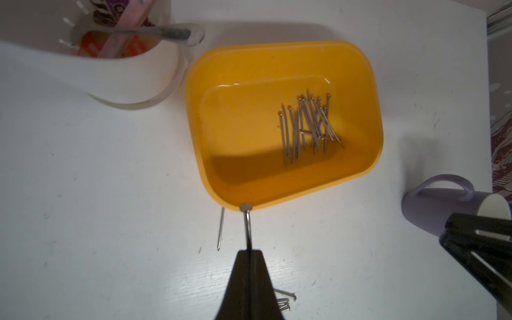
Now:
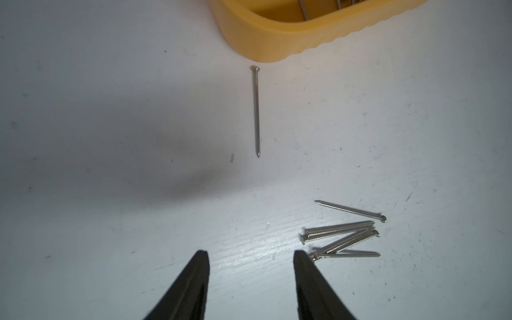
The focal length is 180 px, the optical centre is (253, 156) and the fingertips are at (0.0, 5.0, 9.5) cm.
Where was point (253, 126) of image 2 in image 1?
[218, 230]
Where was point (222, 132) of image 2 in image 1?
[196, 233]
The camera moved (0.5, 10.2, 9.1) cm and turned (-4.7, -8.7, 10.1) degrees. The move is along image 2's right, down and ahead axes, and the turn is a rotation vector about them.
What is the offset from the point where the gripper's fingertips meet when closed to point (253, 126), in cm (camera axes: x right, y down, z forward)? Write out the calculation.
In image 1: (218, 230)
Lens distortion: small, but non-square pixels can throw off triangulation
Depth ≈ 16.5 cm
Right of the camera = (x − centre x) × depth ÷ focal length = (253 − 253) × 16.5 ÷ 180 = 0.0 cm
Down from the camera = (y − centre y) × depth ÷ focal length = (126 − 156) × 16.5 ÷ 180 = -2.8 cm
From the fingertips = (right, down, depth) − fingertips = (0.0, -2.8, 16.5) − (0.0, 5.0, 9.5) = (0.0, -7.8, 7.0) cm
Would closing now pinch that exact spot? no
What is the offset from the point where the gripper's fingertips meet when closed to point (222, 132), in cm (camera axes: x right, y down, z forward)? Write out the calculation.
In image 1: (196, 233)
Lens distortion: small, but non-square pixels can throw off triangulation
Depth ≈ 16.1 cm
Right of the camera = (x − centre x) × depth ÷ focal length = (222 − 253) × 16.1 ÷ 180 = -2.8 cm
Down from the camera = (y − centre y) × depth ÷ focal length = (132 − 156) × 16.1 ÷ 180 = -2.1 cm
From the fingertips = (right, down, depth) − fingertips = (-2.8, -2.1, 16.1) − (0.0, 5.0, 9.5) = (-2.8, -7.1, 6.6) cm
Would closing now pinch that exact spot? no
